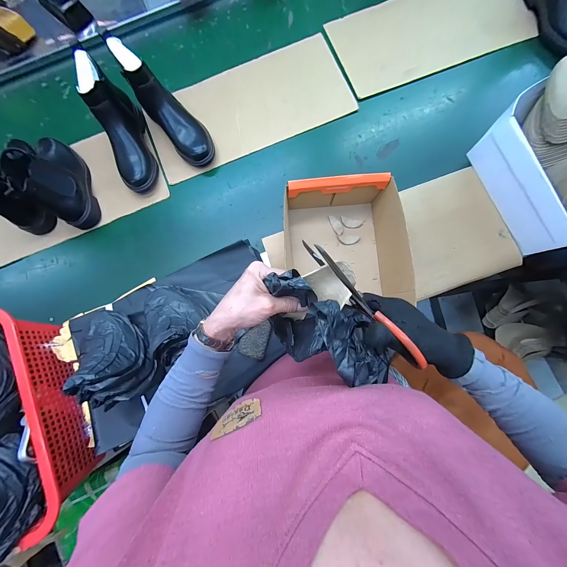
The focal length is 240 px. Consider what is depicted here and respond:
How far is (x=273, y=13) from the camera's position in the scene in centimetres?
67.7

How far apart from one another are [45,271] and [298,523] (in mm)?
762

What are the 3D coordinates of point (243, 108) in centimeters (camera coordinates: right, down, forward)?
(-10.6, -46.6, 64.1)

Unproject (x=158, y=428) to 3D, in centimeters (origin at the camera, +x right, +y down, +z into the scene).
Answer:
(-14.6, 16.9, 28.2)

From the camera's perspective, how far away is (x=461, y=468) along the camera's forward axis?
165 mm

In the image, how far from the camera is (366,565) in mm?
135

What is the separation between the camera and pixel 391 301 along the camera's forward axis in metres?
0.31

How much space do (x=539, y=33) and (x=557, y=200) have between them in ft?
1.82

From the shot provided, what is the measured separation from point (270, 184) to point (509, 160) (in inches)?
19.30

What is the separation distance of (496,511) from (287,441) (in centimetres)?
13.5

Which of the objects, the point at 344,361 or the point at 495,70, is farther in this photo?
the point at 495,70

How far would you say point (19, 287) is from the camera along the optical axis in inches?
23.11

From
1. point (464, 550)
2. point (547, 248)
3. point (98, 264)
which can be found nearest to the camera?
point (464, 550)

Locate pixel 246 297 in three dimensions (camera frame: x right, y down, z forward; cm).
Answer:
(-4.0, 1.5, 26.6)

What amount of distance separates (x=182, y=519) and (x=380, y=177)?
51.3cm

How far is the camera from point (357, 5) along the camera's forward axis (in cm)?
66.5

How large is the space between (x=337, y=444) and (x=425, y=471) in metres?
0.06

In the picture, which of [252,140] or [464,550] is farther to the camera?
[252,140]

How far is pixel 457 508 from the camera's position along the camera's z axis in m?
0.15

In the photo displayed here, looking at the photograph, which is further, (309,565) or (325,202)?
(325,202)

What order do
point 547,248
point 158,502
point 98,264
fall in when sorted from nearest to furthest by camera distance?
point 158,502 → point 547,248 → point 98,264

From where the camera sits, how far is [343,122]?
0.61 metres

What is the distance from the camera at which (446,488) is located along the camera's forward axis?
0.16 metres
